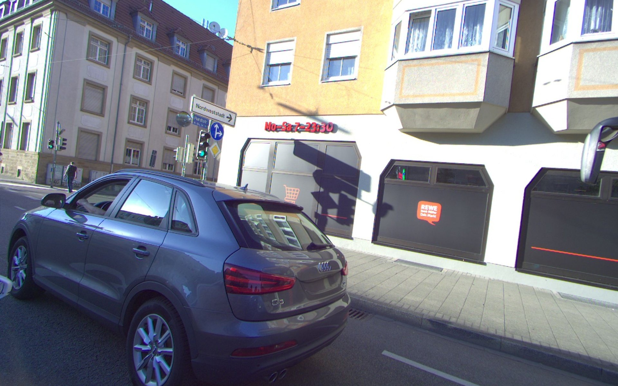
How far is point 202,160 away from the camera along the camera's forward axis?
32477 millimetres

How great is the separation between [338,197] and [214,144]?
4.39m

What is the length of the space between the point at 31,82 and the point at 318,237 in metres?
29.6

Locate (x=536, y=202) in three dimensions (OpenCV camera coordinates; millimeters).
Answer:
(5456, 17, 7665)

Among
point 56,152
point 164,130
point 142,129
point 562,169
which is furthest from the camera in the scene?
point 164,130

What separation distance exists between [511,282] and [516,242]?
37.6 inches

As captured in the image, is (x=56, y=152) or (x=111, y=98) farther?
(x=111, y=98)

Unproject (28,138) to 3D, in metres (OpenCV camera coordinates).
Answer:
(-20.12, -4.36, 22.63)

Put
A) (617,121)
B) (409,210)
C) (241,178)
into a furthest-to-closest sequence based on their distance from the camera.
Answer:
(241,178) → (409,210) → (617,121)

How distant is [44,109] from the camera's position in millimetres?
21045

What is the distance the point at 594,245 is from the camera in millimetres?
7096

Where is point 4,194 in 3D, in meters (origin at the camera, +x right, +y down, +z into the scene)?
(-12.74, -0.27, 13.22)

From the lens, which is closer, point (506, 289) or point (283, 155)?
point (506, 289)

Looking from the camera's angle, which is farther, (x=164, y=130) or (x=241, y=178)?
(x=164, y=130)

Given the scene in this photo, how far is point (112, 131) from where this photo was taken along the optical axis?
80.4 ft

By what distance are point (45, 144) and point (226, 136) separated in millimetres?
16686

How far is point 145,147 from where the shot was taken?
1059 inches

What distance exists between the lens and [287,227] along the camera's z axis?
2862 mm

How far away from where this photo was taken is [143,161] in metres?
26.9

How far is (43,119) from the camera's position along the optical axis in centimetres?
2102

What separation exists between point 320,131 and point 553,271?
23.8ft

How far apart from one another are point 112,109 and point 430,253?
1007 inches

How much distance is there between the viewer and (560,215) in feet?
24.4
